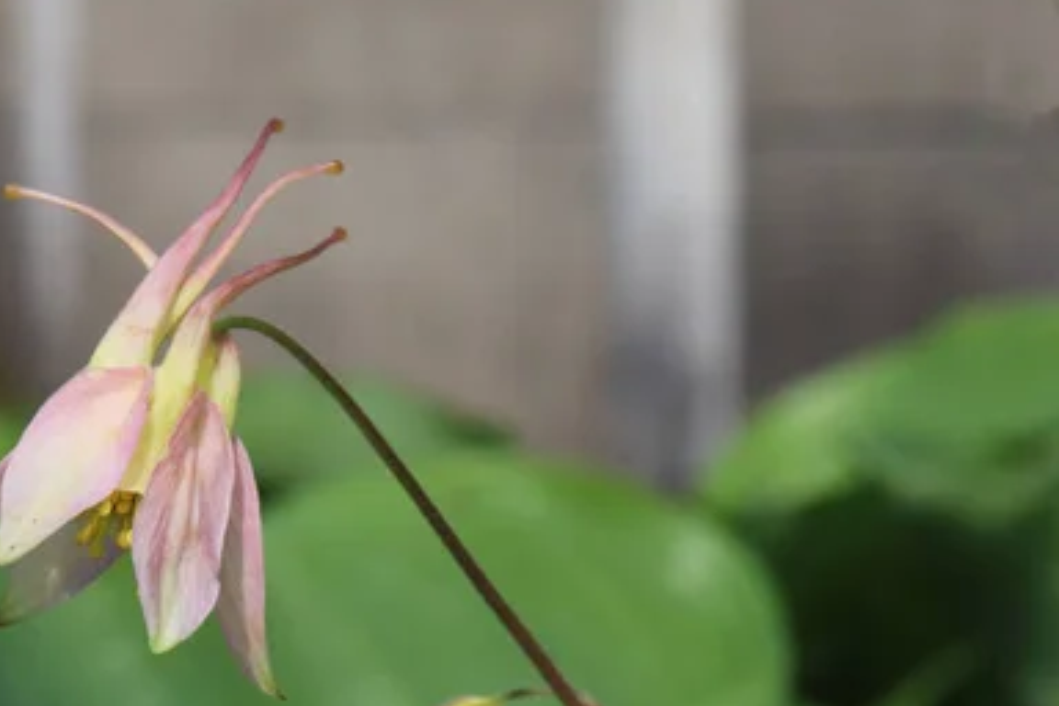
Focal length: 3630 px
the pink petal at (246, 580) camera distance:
34 cm
